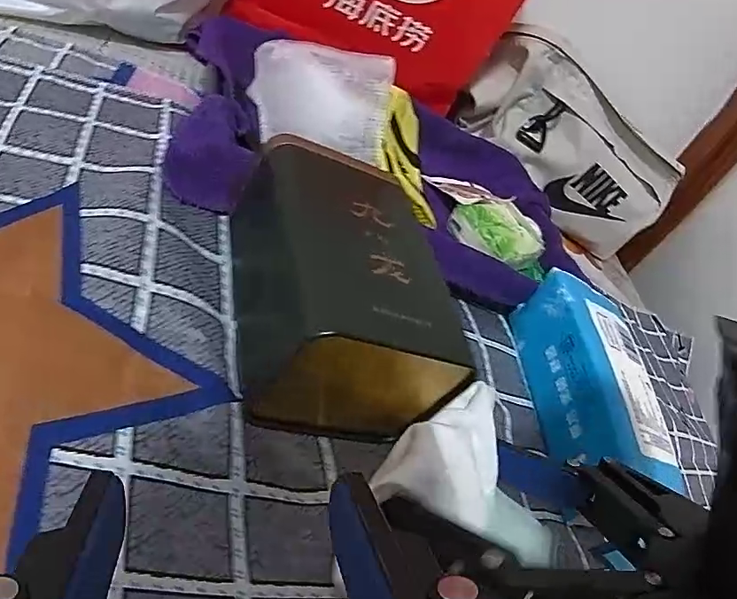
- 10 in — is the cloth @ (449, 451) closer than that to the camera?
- yes
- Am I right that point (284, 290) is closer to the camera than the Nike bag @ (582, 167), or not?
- yes
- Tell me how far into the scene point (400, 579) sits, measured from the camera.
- 8.2 cm
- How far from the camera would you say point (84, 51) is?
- 30.4 cm
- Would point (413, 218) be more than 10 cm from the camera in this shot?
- yes
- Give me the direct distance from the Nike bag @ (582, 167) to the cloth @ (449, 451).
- 45.5 cm
